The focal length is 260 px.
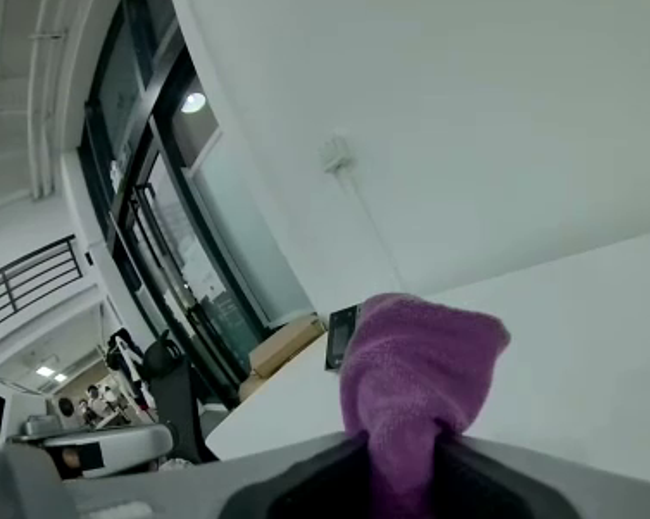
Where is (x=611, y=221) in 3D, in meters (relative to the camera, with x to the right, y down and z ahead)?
(0.658, -0.130, 0.393)

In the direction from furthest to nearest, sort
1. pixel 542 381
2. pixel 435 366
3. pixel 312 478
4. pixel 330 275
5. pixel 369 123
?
pixel 330 275 → pixel 369 123 → pixel 542 381 → pixel 435 366 → pixel 312 478

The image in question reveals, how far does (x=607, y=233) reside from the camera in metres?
0.40

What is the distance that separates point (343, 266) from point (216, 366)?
2258 mm

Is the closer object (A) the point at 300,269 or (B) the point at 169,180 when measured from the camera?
(A) the point at 300,269

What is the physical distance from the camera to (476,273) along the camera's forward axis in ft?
2.08

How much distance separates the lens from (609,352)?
15.1cm

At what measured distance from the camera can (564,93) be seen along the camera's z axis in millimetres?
405

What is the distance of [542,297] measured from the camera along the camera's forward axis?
33.0 centimetres

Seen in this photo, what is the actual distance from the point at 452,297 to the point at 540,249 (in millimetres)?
267

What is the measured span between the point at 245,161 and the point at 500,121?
2.898 ft

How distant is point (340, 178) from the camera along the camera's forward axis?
83.3cm

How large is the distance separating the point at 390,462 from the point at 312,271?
92.1 centimetres

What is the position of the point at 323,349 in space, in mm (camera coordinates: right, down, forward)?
(-12, 264, 754)

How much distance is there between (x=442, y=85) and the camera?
57.4 centimetres

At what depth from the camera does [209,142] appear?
1.70 metres

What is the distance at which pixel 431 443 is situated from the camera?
74 mm

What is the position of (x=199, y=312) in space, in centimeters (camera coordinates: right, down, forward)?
(-117.5, 45.4, 238.0)

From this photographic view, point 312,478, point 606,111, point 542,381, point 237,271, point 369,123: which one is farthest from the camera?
point 237,271

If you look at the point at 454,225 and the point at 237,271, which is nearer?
the point at 454,225

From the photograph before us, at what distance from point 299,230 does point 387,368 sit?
909mm

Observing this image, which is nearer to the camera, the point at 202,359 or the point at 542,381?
the point at 542,381

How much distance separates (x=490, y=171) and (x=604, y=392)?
57.6 cm
